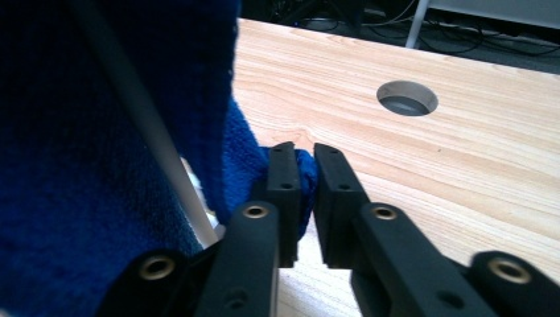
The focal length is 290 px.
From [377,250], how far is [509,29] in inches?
79.24

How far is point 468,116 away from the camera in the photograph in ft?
0.746

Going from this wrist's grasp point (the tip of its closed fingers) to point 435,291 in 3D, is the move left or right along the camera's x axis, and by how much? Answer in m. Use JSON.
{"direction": "right", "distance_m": 0.018}

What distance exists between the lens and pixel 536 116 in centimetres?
22.3

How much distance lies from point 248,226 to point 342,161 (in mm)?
42

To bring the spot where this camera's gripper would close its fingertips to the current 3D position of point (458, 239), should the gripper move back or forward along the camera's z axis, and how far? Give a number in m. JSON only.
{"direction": "forward", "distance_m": 0.049}

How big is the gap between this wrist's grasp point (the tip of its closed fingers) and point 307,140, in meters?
0.110

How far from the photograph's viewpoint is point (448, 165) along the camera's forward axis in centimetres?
19.7

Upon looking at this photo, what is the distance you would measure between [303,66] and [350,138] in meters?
0.108

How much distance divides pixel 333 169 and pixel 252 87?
200mm

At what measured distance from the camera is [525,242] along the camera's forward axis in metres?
0.158

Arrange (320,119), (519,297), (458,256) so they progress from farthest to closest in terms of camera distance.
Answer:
(320,119) → (458,256) → (519,297)

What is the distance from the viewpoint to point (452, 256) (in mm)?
155

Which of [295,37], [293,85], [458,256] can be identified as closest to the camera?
[458,256]

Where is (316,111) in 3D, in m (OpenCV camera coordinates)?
(0.031, -0.039, 0.242)

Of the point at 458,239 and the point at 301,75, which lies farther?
the point at 301,75

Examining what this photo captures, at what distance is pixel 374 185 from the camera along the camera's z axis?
0.620 feet

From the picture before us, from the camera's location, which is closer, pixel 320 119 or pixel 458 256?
pixel 458 256

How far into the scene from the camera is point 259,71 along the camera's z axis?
286mm

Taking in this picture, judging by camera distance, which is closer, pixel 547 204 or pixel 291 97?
pixel 547 204

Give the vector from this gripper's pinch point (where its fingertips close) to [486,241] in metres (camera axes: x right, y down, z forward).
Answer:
(0.108, 0.040, 0.048)

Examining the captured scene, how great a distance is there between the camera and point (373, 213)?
2.73 inches

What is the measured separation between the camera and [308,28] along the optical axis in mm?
1713

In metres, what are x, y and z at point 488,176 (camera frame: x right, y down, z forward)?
(0.138, 0.012, 0.189)

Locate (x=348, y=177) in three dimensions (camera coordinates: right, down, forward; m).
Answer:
(0.020, 0.006, 0.082)

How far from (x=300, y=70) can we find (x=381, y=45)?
3.83 inches

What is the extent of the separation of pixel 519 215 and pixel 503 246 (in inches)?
1.04
